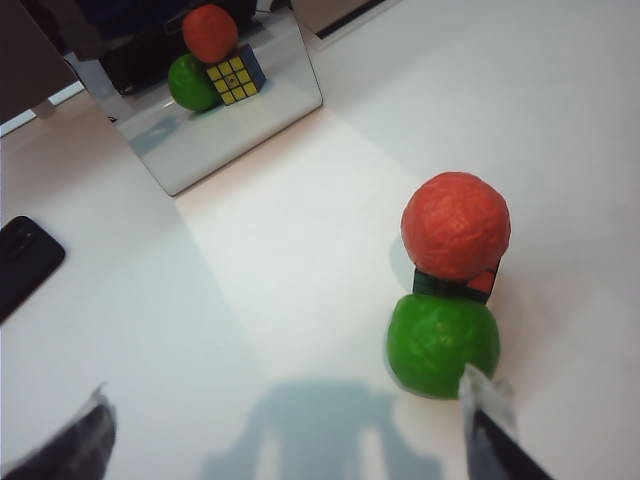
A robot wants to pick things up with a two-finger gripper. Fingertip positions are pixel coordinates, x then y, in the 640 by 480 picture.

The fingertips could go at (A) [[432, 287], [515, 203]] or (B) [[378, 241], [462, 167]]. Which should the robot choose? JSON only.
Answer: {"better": "A", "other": "slips"}

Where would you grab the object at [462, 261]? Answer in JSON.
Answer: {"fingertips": [[390, 214], [522, 246]]}

